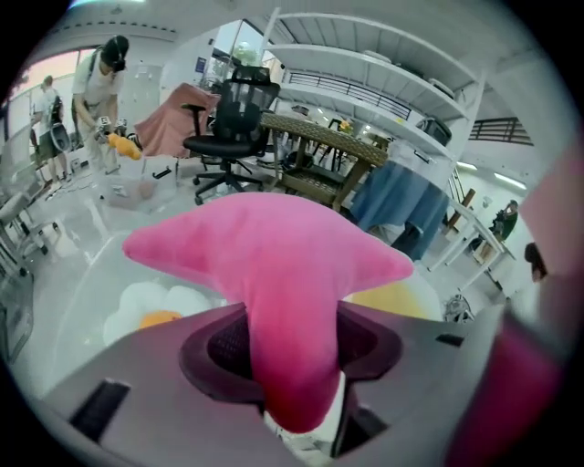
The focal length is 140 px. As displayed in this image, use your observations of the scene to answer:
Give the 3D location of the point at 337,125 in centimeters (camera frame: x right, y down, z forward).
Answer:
(58.0, -132.6, 139.8)

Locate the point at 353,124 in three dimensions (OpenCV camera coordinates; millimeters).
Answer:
(783, -1336, 1351)

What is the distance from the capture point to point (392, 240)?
135.1 cm

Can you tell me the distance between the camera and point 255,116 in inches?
37.12

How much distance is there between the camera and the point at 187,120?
2.441 feet

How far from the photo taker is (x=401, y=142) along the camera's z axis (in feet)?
3.031

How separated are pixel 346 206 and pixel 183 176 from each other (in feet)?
5.616

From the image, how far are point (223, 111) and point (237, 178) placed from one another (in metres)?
0.626

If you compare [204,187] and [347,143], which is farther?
[204,187]

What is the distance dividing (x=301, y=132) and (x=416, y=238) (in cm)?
88.1

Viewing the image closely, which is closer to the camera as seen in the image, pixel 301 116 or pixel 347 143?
pixel 347 143

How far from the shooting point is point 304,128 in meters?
0.521

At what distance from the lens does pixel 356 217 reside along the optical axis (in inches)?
33.16

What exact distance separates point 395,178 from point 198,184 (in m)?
1.549

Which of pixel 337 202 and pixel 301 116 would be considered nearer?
pixel 337 202

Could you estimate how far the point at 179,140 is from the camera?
0.823 meters

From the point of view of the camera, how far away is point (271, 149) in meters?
1.368
